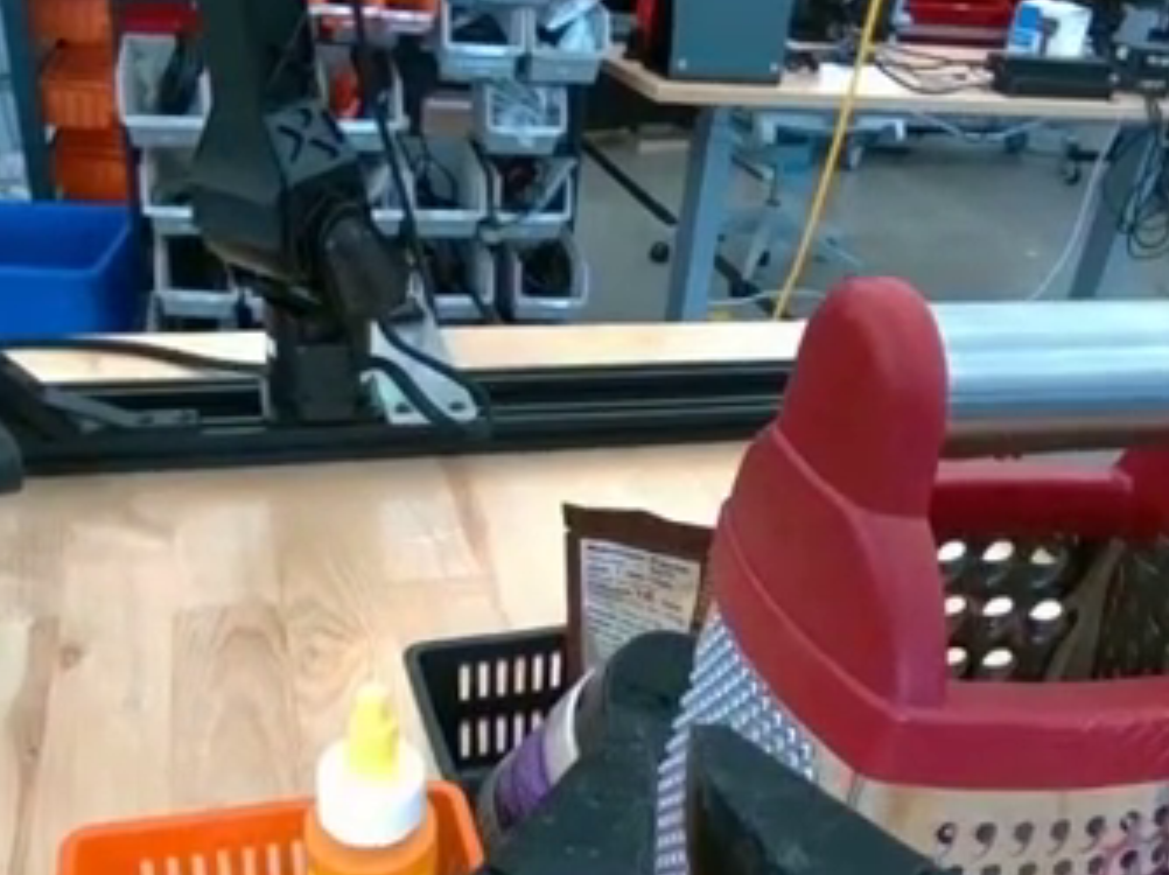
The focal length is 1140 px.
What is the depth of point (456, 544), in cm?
56.1
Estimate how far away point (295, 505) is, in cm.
57.5
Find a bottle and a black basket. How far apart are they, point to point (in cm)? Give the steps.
Bottle: pixel (372, 820), depth ≈ 28.1 cm
Black basket: pixel (488, 677), depth ≈ 40.9 cm
Offset in the image plane ≈ 3.3 cm
Depth offset = 40.9 − 28.1 = 12.8 cm
Total distance = √(offset in the image plane² + depth offset²) = √(3.3² + 12.8²) = 13.2 cm
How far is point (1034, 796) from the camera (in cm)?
18.6
